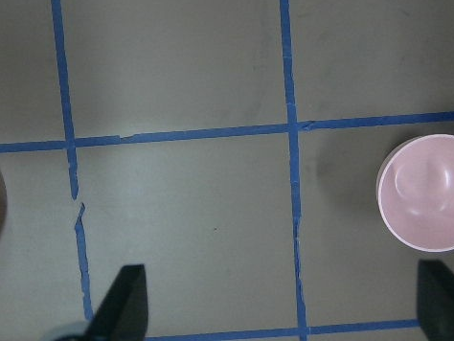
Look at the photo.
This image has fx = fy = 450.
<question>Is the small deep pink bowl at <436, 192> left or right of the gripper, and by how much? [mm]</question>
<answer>194 mm right.</answer>
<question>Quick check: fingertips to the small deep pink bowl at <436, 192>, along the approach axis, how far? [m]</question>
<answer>0.326 m.</answer>
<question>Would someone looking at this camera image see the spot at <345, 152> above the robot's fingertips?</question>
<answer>Yes.</answer>
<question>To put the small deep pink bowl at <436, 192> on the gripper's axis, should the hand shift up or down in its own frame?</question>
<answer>Down.</answer>
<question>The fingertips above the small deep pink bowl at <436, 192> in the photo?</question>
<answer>No.</answer>
